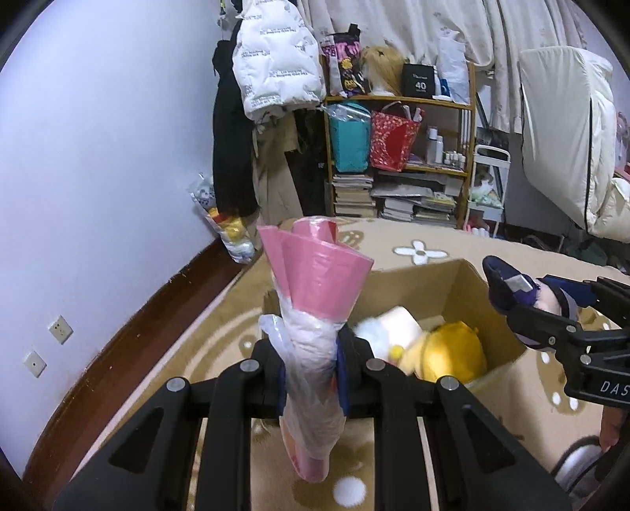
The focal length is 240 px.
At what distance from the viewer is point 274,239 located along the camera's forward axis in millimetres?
90

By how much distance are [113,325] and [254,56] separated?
1.180 m

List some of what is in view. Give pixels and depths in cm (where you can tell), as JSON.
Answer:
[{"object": "doll", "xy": [528, 302]}, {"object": "open cardboard box", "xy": [465, 286], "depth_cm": 25.6}, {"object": "yellow plush", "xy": [452, 353], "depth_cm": 19.6}, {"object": "wall", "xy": [177, 210], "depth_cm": 99.8}, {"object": "clear plastic wrap", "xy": [310, 314]}, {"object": "white fluffy toy", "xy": [377, 334], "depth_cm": 23.6}]

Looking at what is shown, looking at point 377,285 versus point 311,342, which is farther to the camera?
point 377,285

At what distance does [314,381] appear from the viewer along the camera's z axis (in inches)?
3.26

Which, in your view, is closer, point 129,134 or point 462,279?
point 462,279

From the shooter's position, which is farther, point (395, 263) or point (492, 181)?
point (492, 181)

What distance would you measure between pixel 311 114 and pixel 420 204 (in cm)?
71.3

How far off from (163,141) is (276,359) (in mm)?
1125

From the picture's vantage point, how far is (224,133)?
0.889 meters

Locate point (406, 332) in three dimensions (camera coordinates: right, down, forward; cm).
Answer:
(10.6, 8.5, 24.9)

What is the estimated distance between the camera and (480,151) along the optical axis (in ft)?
2.747

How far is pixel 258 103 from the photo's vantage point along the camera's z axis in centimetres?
67.0

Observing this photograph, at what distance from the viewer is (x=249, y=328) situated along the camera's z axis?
0.356 metres

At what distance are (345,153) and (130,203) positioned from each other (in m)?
0.944

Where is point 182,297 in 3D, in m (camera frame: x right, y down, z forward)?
(-0.648, 0.206, 1.082)

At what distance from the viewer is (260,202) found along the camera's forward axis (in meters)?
1.119

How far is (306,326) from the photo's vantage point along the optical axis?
0.087 meters
